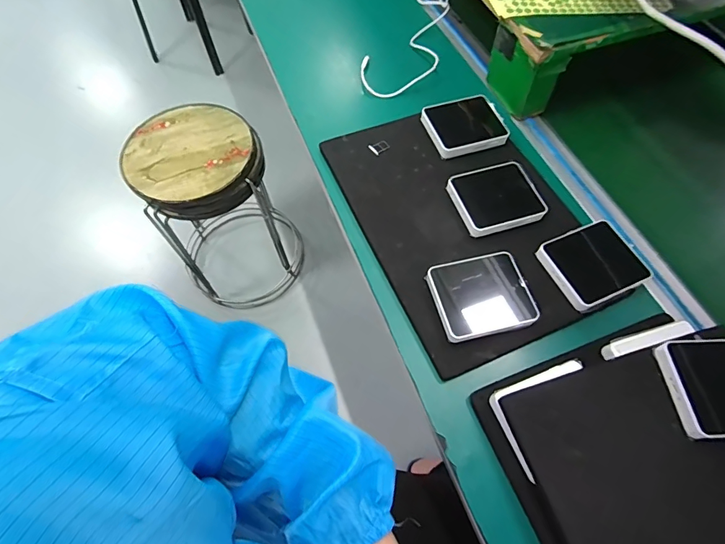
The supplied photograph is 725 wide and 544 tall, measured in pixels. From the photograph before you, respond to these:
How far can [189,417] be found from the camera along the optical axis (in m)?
0.216

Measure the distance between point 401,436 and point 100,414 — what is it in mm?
886

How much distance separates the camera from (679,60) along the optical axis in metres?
0.636

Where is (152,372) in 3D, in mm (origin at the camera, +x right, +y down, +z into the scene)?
(-120, 57, 230)

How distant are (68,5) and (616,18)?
2.214m

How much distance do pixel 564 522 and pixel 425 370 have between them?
166mm

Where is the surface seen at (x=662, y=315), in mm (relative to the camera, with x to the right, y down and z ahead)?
(327, 47, 438)

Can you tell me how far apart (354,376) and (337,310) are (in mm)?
200

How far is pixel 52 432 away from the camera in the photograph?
0.164 metres

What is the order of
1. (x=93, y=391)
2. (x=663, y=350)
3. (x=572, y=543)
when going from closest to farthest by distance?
(x=93, y=391)
(x=572, y=543)
(x=663, y=350)

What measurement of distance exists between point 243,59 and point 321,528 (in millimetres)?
1985

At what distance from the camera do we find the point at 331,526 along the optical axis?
0.871 feet

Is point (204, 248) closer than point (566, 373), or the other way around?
point (566, 373)

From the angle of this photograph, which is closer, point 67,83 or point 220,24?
point 67,83

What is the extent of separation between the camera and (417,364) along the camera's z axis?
0.418 metres

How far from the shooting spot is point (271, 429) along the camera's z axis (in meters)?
0.294

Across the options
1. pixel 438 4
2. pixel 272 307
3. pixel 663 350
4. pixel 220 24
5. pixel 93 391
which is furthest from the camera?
pixel 220 24

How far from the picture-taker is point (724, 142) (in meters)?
0.606

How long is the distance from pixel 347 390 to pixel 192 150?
70.3 centimetres

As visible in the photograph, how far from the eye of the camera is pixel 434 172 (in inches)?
20.59

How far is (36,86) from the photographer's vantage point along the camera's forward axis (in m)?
1.663

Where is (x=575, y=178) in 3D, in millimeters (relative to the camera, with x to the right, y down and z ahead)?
(288, -126, 541)

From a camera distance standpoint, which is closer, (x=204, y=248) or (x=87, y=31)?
(x=204, y=248)
